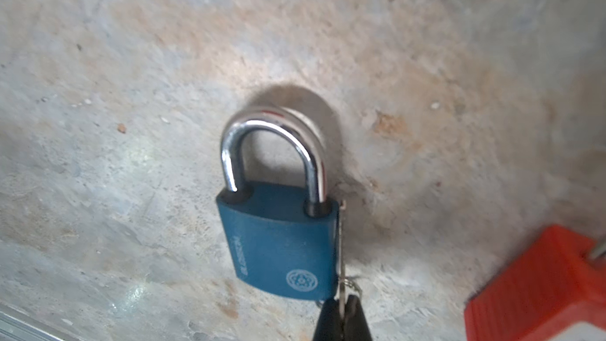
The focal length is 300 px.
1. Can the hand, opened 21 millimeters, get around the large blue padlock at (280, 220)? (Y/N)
N
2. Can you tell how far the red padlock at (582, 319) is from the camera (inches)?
The red padlock at (582, 319) sits about 2.7 inches away.
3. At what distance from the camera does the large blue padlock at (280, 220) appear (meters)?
The depth is 0.083 meters.
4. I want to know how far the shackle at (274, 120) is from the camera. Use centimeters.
It's roughly 7.6 centimeters from the lens.
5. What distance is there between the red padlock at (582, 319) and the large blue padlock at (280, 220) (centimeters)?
About 7.6 centimeters.
